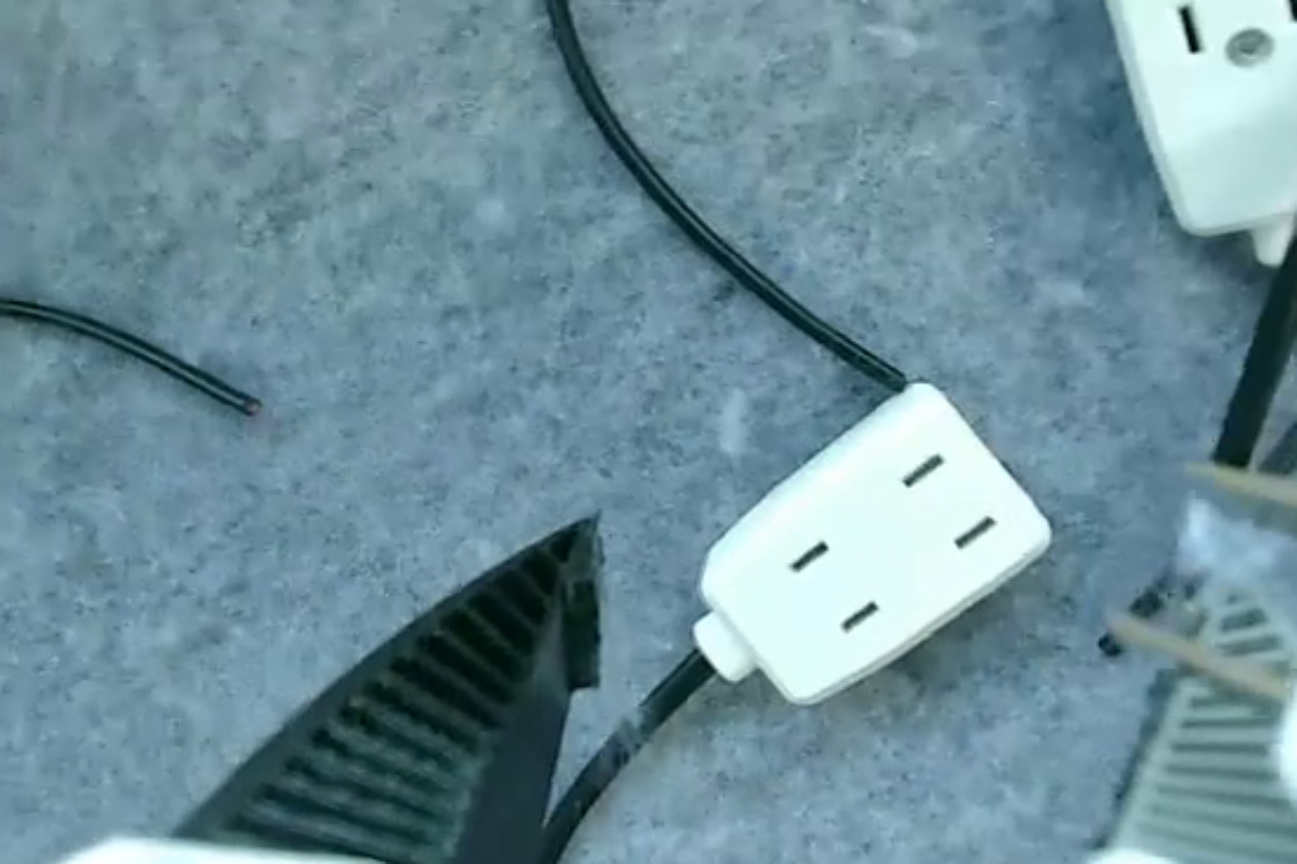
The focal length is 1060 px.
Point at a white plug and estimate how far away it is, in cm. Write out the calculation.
Location: (902, 523)
Edge pixels: (715, 665), (992, 457)
Apparent size = sqrt((992 - 715)^2 + (665 - 457)^2) = 346 px
Real size ≈ 5.5 cm
Distance = focal length * real size / apparent size = 1060 * 5.5 / 346 = 16.8 cm
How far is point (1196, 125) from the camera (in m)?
0.146
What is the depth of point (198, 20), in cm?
19.0
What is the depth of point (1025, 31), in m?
0.166
